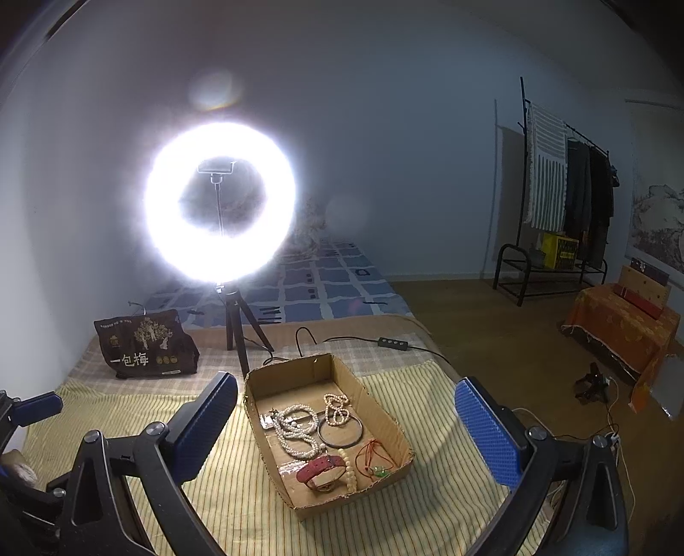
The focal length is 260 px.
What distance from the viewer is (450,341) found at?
3.974ft

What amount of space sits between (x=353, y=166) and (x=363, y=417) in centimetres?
158.7

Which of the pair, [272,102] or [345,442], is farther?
[272,102]

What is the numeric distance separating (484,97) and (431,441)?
2331 millimetres

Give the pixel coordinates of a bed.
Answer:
(342, 273)

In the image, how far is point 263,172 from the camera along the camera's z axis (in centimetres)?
38.8

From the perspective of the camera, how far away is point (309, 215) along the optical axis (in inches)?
46.09

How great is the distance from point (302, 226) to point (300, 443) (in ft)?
3.276

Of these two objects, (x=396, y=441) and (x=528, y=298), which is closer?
(x=396, y=441)

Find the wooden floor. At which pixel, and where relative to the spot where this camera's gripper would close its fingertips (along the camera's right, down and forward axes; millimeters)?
(492, 333), offset (803, 160, 1133)

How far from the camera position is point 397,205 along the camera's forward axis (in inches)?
68.17

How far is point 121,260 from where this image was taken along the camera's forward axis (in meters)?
0.693

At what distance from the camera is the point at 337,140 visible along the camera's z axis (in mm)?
1491

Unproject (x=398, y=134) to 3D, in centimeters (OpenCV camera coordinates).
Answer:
(36.7, -111.0, 151.8)

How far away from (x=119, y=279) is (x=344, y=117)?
156.1cm

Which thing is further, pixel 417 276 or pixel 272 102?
pixel 417 276

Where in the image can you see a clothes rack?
(564,188)

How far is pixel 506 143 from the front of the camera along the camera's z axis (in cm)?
160.0

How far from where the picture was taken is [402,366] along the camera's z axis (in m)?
0.536

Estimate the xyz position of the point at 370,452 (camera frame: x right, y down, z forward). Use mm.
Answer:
(38, 225, 335)
